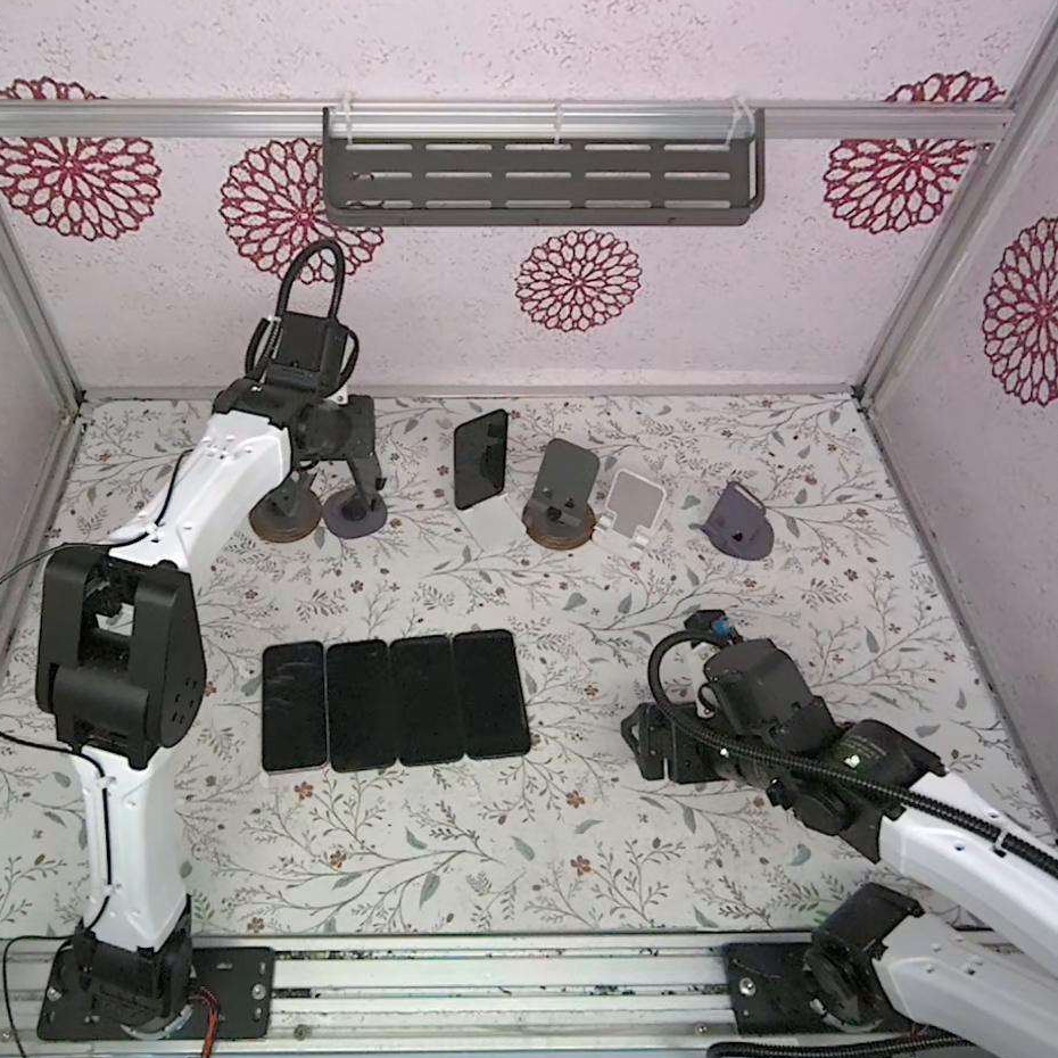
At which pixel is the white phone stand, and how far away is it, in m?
(497, 529), 1.085 m
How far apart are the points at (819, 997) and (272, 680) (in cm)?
59.7
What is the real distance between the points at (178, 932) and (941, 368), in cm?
112.2
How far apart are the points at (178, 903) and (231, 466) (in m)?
0.346
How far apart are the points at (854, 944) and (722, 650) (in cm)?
23.9
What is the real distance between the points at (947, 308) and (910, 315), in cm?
4.5
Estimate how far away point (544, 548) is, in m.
1.067
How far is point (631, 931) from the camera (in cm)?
79.4
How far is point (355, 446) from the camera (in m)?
0.872
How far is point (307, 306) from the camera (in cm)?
117.1
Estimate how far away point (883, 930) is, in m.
0.652
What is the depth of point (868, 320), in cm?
119.9
